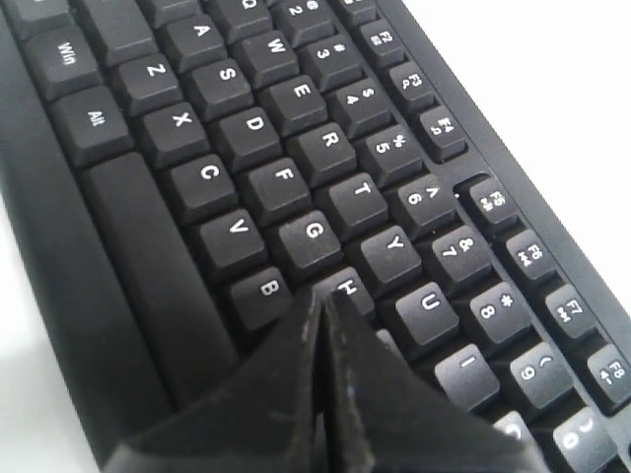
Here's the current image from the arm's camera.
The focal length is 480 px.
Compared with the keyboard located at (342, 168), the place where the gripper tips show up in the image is lower.
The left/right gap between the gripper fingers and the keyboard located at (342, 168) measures 7mm to the right.
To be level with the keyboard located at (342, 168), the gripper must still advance 43mm.
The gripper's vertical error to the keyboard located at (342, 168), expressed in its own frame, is 36mm up.
